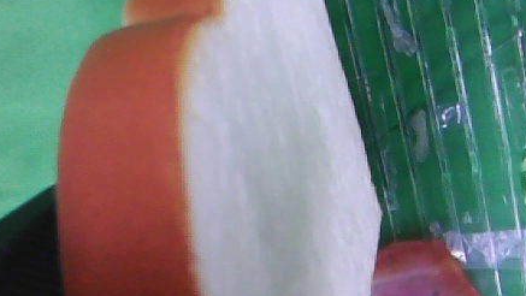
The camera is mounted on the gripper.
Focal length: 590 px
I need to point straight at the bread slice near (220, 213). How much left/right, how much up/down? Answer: 0.5 in to the left and 1.0 in up in the gripper frame.
